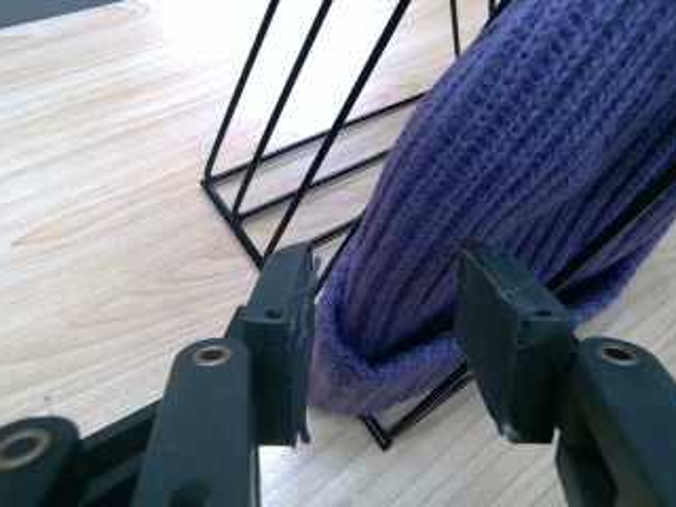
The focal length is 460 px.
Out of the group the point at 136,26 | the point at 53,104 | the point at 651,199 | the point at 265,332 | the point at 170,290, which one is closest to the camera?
the point at 265,332

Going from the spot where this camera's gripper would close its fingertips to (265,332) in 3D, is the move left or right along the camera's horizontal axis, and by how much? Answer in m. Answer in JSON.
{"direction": "left", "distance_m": 0.022}

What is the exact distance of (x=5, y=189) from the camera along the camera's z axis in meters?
0.233

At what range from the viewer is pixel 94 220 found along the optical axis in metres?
0.227

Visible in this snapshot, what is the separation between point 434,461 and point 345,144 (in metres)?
0.177

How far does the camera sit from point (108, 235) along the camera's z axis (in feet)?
0.733

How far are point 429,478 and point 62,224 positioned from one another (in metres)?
0.204

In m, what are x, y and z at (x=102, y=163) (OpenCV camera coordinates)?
(-0.128, -0.049, 0.248)

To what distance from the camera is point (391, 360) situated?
13.9 centimetres

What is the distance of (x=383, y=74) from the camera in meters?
0.315

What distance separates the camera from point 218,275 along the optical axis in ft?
0.710

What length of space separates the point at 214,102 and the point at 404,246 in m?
0.215

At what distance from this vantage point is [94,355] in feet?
0.625

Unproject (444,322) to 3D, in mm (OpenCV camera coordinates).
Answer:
(33, 21, 140)

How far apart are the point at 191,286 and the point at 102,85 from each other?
6.28 inches

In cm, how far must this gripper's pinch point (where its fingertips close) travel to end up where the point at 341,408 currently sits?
6.8

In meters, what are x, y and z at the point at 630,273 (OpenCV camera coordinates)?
(0.108, 0.007, 0.167)

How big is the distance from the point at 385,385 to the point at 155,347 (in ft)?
0.348

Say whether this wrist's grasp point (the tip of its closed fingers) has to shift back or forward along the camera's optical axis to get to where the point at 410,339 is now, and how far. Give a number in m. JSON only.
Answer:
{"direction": "forward", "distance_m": 0.026}

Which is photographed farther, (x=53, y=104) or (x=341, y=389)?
(x=53, y=104)

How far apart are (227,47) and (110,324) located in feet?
0.690

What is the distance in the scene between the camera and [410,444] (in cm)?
18.2

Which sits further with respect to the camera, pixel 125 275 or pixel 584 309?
pixel 125 275

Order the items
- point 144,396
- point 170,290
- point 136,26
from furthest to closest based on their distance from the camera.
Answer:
1. point 136,26
2. point 170,290
3. point 144,396

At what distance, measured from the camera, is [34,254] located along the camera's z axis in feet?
0.701

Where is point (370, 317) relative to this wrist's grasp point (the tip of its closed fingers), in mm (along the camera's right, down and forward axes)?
(-1, 11, 17)

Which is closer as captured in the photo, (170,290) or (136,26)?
(170,290)
